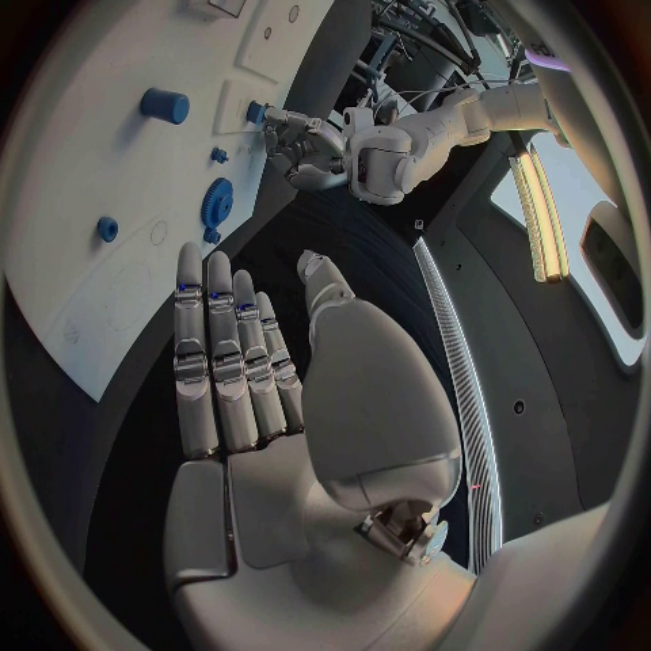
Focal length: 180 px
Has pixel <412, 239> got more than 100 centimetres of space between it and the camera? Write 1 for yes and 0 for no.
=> 1
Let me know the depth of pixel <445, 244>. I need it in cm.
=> Around 204.5 centimetres
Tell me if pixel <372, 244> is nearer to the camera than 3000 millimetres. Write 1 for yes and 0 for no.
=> 1
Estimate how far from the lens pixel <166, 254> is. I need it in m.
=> Around 0.165 metres
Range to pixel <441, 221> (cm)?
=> Around 223.8 centimetres
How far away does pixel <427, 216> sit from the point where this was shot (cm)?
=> Around 243.2 centimetres
